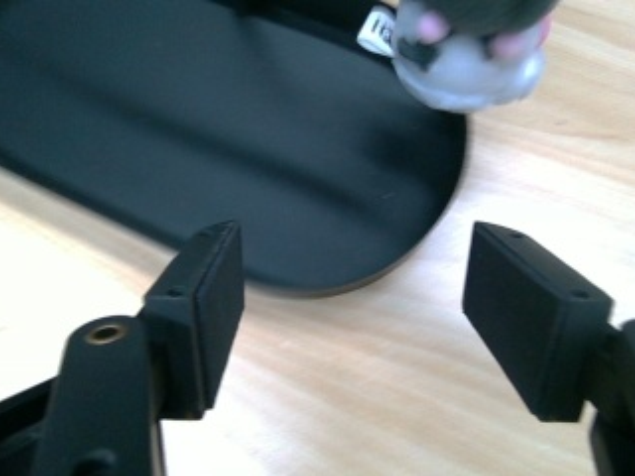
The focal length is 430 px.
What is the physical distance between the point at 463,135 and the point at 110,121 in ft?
0.615

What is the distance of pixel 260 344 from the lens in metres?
0.198

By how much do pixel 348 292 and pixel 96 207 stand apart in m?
0.135

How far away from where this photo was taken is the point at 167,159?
8.84 inches

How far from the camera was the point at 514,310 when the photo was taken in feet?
0.285

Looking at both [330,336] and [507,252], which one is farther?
[330,336]

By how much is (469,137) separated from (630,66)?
99 millimetres

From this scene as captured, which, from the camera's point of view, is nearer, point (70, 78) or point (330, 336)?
point (330, 336)

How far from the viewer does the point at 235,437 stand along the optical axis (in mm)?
188

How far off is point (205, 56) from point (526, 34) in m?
0.168

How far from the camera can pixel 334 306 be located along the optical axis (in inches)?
7.93

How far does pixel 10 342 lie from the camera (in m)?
0.204

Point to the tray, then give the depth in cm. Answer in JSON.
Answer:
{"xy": [197, 119], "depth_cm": 23.0}

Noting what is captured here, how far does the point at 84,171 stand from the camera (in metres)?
0.225

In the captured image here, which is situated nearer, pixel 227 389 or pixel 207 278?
pixel 207 278

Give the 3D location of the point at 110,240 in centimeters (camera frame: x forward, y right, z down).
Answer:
(21.6, -10.4, 0.2)

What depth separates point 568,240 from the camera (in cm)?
20.5

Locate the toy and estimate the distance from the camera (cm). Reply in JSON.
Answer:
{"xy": [469, 52], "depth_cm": 15.3}

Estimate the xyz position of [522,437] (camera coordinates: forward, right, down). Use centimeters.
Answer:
(18.2, 8.8, 8.5)
